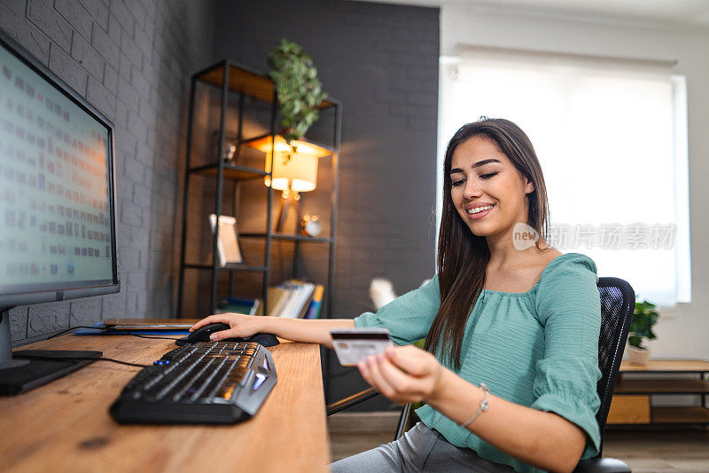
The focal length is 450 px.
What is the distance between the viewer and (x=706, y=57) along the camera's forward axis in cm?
351

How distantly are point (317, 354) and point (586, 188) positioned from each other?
3.02 metres

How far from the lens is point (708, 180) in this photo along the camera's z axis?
134 inches

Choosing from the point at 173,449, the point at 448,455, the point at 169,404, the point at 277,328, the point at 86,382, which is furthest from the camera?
the point at 277,328

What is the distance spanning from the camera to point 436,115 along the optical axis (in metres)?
3.11

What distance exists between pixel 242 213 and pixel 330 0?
1.58 metres

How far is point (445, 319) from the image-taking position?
3.62 ft

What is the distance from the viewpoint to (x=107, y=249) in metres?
0.97

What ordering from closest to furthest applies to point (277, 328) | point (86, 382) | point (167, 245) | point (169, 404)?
point (169, 404) → point (86, 382) → point (277, 328) → point (167, 245)

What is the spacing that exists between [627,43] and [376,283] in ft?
8.83

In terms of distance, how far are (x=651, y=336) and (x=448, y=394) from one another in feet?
9.66

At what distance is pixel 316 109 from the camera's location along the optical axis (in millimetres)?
2648

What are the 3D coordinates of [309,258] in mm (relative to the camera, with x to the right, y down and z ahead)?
(-292, 145, 2938)

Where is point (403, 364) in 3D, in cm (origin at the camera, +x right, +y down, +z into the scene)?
(6, 16, 55)

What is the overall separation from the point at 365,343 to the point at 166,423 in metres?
0.24

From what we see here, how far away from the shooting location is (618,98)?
134 inches

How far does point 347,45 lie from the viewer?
3072 mm

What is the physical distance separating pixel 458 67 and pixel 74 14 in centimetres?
267

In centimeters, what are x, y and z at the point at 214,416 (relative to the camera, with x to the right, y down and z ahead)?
(-15, 20, 49)

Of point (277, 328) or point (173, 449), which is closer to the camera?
point (173, 449)

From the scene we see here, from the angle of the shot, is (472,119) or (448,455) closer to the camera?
(448,455)

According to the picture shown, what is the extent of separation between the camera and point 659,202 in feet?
11.0

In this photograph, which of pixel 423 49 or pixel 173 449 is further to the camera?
pixel 423 49
